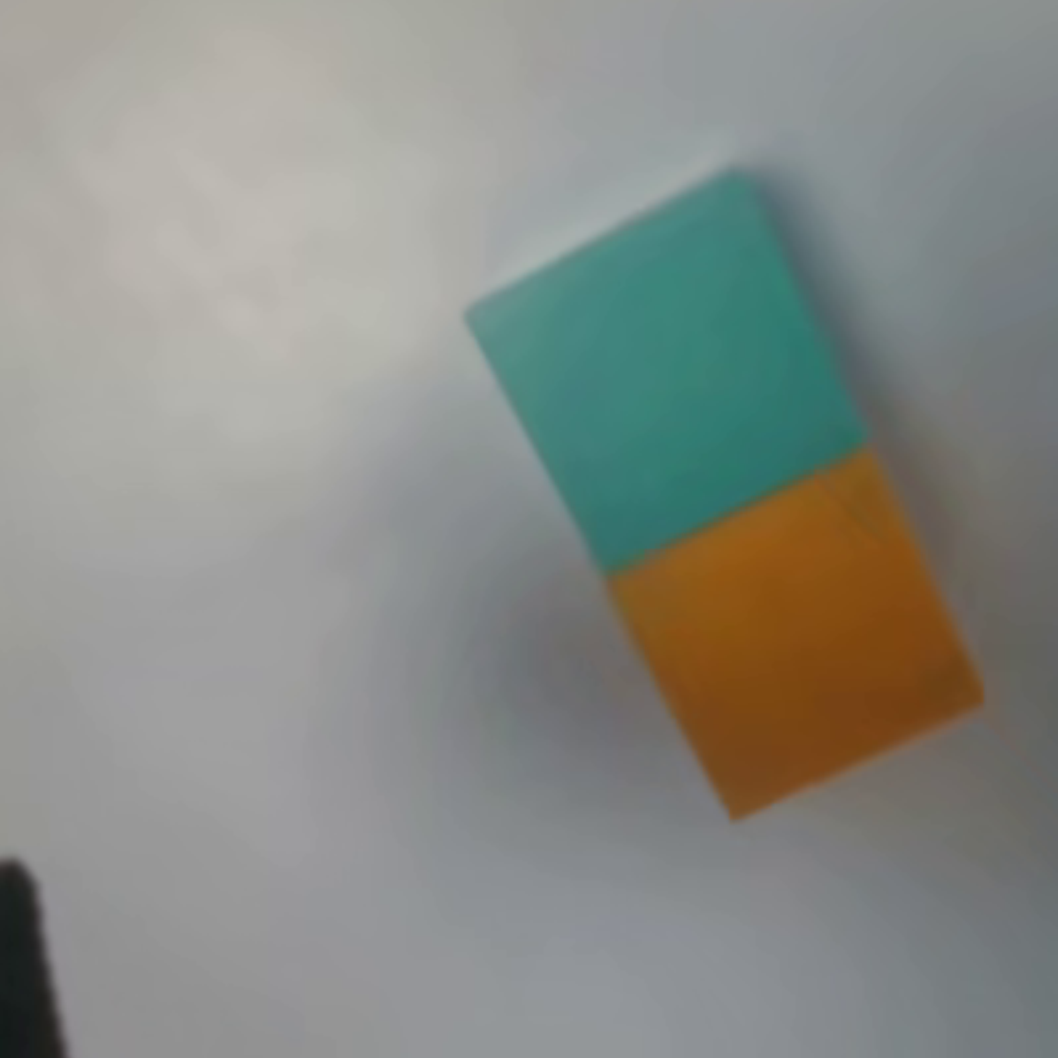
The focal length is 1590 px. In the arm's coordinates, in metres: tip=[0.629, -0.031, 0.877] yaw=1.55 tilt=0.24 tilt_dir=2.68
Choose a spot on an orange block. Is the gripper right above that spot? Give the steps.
Orange block: pixel (799, 640)
Where the gripper would land: (579, 567)
Error right in the picture: about 0.028 m
Error up in the picture: about -0.003 m
Picture right, in the arm's axes = (cos(yaw), sin(yaw)) = (cos(1.55), sin(1.55)) = (0.021, 1.000)
Picture up, in the arm's axes = (-sin(yaw), cos(yaw)) = (-1.000, 0.021)
Move = error right * picture right + error up * picture up = 0.028 * (0.021, 1.000) + (-0.003) * (-1.000, 0.021) = (0.004, 0.028) m
Target = tip + move = (0.629, -0.031) + (0.004, 0.028) = (0.633, -0.003) m
Distance to move = sqrt(0.004^2 + 0.028^2) = 0.028 m
Lined up (within 0.02 m)? 0.028 >= 0.02, so no
